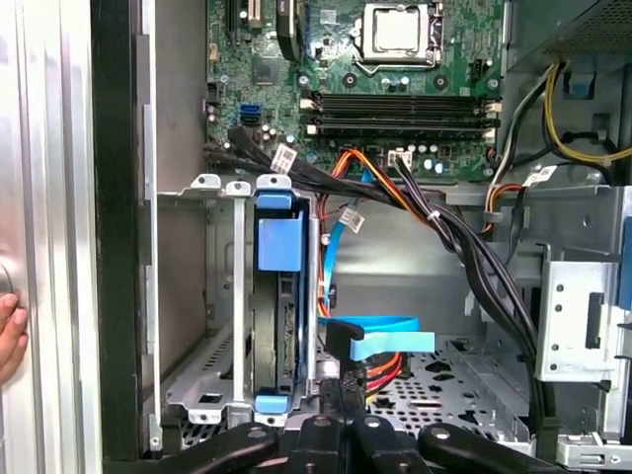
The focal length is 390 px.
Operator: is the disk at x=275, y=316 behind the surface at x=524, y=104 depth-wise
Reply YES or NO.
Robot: NO
